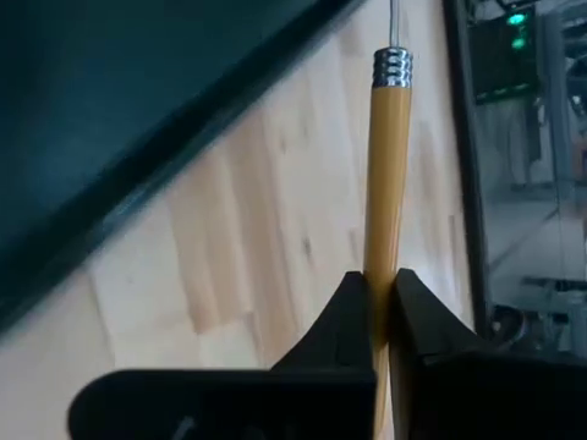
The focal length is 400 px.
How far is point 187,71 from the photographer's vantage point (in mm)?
231

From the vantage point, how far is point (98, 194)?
194 mm

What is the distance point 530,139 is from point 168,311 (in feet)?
10.36

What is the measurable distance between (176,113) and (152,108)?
13 millimetres

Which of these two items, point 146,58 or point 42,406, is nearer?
point 42,406

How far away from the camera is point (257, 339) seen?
270mm

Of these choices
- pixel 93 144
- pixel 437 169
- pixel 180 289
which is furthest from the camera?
pixel 437 169

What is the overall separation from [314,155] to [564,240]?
11.143ft

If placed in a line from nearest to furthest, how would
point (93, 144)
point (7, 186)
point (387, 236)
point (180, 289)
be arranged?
point (387, 236), point (7, 186), point (93, 144), point (180, 289)

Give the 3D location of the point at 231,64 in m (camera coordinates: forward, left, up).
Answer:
(0.253, 0.038, 0.098)

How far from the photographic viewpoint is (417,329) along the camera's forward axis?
7.0 centimetres

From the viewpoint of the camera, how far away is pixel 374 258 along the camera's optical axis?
95 millimetres

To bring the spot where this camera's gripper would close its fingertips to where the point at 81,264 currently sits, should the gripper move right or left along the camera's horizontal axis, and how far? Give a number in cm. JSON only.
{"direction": "left", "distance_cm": 11.7}

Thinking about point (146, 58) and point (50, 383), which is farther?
point (146, 58)

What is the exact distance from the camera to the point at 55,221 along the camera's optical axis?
0.18m

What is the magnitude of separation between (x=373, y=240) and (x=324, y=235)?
22.8cm

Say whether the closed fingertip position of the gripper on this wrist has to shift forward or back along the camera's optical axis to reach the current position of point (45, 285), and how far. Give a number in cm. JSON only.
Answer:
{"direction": "forward", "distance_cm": 7.2}

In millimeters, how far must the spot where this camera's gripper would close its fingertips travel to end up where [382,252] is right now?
17

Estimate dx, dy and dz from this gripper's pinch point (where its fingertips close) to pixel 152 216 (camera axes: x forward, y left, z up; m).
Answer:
(0.110, 0.094, 0.021)

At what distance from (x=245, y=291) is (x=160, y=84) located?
133 mm

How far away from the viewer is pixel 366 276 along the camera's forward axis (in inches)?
3.84

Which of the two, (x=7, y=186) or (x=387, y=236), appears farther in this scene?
(x=7, y=186)

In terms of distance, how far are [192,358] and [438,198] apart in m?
0.37

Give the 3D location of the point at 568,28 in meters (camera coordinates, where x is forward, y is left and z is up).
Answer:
(2.623, -1.933, 1.349)

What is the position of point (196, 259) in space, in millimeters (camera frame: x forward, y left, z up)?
(236, 56, -23)

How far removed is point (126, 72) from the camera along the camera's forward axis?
206 millimetres

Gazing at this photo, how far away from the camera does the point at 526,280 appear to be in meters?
2.92
